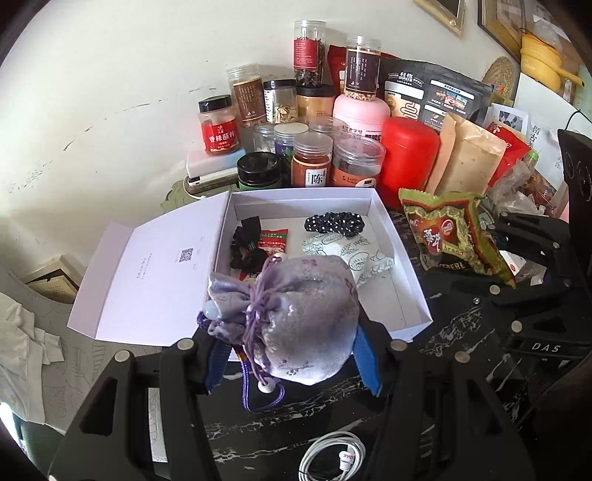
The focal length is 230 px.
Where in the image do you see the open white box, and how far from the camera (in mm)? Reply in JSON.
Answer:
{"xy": [403, 259], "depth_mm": 255}

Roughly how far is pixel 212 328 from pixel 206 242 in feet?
0.66

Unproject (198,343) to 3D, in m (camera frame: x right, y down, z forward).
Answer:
(-0.036, 0.040, 0.075)

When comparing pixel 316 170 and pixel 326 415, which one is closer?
pixel 326 415

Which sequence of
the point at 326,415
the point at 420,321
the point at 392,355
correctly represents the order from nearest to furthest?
the point at 392,355, the point at 326,415, the point at 420,321

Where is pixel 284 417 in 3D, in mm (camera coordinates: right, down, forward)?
(-8, 187, 182)

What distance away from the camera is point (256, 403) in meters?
0.19

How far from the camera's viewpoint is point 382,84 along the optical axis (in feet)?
1.22

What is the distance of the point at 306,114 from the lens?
15.31 inches

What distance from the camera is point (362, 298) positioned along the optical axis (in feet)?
0.90

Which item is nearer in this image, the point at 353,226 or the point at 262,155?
the point at 353,226

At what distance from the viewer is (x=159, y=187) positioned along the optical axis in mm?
450

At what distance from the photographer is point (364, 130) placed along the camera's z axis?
1.160 ft

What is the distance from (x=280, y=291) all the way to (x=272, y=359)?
28mm

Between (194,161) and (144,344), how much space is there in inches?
13.12

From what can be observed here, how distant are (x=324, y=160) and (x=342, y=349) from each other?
0.29 metres

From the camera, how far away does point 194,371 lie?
6.3 cm

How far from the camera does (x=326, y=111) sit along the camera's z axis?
0.39m
